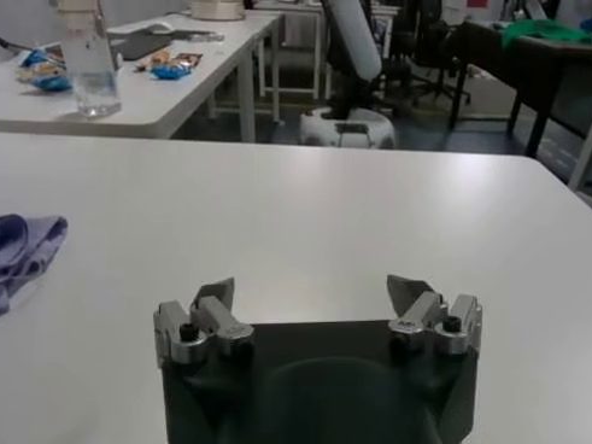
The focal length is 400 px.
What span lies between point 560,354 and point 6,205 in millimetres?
534

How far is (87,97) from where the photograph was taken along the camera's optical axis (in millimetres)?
682

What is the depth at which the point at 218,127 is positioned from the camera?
3.065 metres

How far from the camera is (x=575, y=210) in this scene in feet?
1.442

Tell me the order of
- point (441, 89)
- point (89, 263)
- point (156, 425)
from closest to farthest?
point (156, 425) < point (89, 263) < point (441, 89)

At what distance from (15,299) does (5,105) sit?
0.573m

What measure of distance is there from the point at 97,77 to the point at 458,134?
2834mm

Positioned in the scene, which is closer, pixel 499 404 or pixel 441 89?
pixel 499 404

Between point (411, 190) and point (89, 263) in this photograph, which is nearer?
point (89, 263)

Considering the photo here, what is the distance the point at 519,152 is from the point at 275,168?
2723mm

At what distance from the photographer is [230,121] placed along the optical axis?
3195 mm

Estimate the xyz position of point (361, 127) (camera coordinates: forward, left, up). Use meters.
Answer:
(2.243, -0.371, 0.533)

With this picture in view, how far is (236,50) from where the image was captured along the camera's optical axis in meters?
1.329

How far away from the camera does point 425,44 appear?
3.429 metres

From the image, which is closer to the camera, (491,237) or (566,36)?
(491,237)

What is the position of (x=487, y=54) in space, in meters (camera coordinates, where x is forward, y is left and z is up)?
(2.369, -1.174, 1.020)

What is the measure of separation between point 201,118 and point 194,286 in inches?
121.54

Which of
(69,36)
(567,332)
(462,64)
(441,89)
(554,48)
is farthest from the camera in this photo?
(441,89)

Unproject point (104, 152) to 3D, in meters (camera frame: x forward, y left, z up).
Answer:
(0.562, 0.260, 0.094)

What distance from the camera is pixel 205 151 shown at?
1.870 feet

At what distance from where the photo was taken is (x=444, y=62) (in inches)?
135.70

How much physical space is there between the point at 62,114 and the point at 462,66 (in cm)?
279.5

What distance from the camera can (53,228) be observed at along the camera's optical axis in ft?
1.282
